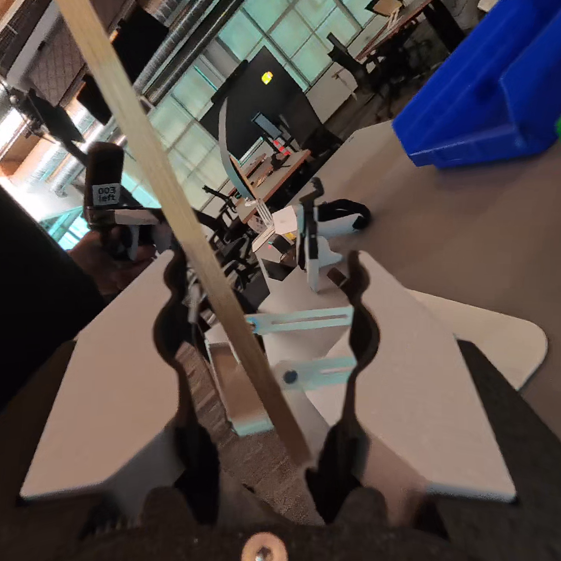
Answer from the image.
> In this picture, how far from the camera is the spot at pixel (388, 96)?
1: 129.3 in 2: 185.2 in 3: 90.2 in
2
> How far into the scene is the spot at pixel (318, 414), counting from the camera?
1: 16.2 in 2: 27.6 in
1
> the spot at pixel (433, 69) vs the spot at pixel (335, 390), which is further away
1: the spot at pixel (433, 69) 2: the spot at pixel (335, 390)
1
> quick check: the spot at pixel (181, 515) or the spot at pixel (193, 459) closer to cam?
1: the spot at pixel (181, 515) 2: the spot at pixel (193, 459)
1
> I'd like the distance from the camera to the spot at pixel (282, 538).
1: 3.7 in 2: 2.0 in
2
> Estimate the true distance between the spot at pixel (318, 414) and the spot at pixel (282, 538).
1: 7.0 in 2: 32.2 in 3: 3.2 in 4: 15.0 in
4
